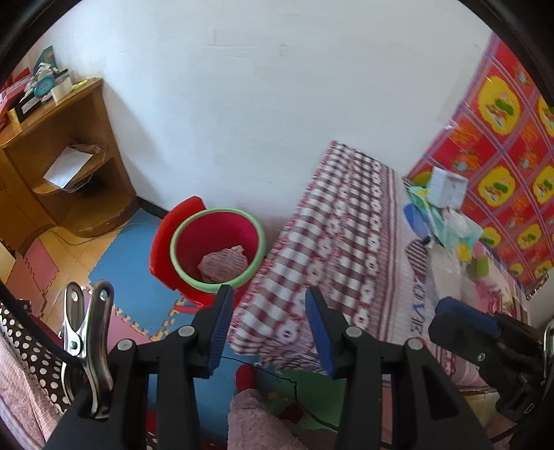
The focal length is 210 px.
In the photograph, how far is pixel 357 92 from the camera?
304mm

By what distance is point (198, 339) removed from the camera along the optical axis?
73 millimetres

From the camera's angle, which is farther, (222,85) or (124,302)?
(124,302)

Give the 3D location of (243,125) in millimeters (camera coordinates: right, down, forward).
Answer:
(-59, -269, 464)

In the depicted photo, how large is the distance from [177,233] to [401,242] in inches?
20.52

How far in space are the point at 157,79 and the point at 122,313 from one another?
0.97 metres

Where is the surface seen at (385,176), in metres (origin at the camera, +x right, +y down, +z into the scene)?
(0.236, -0.122, 0.370)

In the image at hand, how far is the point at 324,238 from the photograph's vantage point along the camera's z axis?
0.27m

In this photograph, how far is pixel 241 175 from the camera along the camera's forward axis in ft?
2.00

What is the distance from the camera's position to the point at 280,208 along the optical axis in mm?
662

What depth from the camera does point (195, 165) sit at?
0.64m

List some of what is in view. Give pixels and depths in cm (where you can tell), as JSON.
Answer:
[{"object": "wooden corner desk", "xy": [59, 166]}, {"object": "checked tablecloth", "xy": [346, 242], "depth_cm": 27.2}]

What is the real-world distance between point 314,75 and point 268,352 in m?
0.47

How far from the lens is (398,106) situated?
287 millimetres

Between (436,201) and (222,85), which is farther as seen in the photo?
(222,85)

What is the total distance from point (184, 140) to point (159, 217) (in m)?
0.64

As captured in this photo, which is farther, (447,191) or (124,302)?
(124,302)

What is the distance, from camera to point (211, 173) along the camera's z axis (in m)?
0.65
